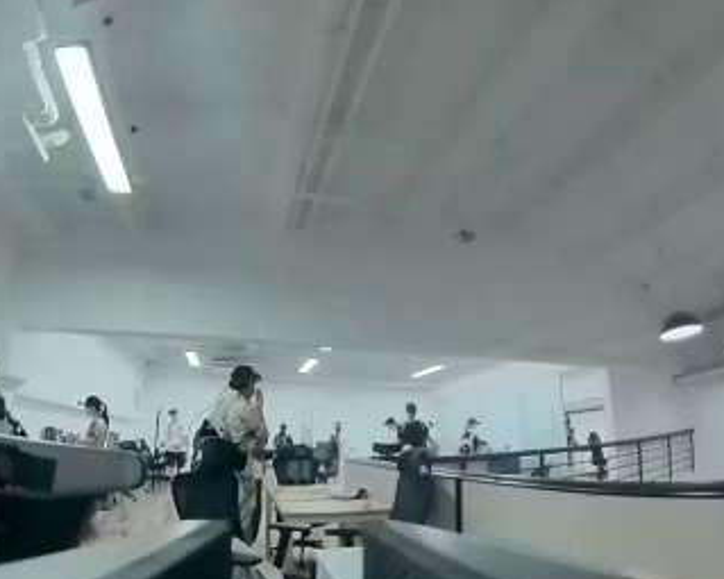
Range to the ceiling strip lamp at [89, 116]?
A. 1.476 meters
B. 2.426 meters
A. 1.476 meters
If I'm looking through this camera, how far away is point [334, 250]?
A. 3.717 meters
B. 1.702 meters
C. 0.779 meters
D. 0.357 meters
A. 3.717 meters
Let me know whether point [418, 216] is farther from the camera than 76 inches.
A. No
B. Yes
B. Yes
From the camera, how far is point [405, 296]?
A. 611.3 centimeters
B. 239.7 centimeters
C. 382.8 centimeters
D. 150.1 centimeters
C. 382.8 centimeters
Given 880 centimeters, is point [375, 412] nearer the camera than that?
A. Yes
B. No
A. Yes
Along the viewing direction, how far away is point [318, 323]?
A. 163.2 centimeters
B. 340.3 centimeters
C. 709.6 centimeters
B. 340.3 centimeters
